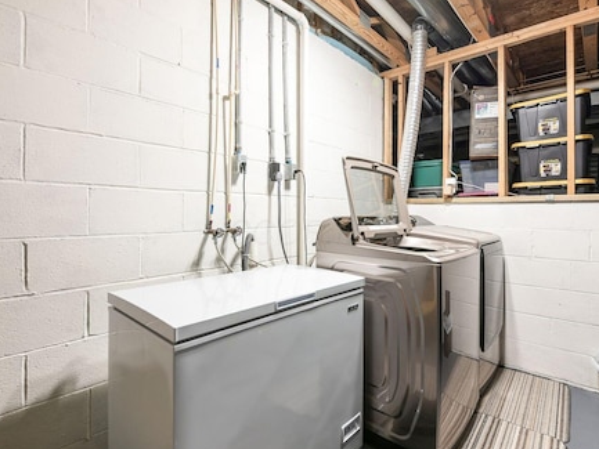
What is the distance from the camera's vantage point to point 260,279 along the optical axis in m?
1.49

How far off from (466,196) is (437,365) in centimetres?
172

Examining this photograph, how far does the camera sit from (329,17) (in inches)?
97.2

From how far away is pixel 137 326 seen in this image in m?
1.05

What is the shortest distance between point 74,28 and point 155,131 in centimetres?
48

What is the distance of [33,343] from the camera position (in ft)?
4.31

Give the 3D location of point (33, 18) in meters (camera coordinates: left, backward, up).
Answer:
(0.99, -1.33, 0.77)

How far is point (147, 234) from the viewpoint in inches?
64.4

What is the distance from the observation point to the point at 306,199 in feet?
8.07

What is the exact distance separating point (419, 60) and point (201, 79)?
6.16 ft

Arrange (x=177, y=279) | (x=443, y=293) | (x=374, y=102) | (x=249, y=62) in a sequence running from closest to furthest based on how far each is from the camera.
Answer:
(x=443, y=293) → (x=177, y=279) → (x=249, y=62) → (x=374, y=102)

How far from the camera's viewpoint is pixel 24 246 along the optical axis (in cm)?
130

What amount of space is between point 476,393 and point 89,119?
235 centimetres

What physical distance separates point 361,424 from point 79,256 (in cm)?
145

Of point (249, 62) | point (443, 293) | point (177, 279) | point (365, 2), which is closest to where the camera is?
point (443, 293)

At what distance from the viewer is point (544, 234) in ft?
7.54

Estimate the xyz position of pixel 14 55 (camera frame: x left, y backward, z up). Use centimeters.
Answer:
(103, -129, 61)

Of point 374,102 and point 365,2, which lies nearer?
point 365,2

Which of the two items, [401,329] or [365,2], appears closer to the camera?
[401,329]

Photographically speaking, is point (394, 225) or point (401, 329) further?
point (394, 225)

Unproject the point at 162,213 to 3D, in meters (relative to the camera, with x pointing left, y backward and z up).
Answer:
(0.66, -1.69, 0.05)

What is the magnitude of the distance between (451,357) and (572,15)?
256 centimetres

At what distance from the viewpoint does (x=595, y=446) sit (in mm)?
1554
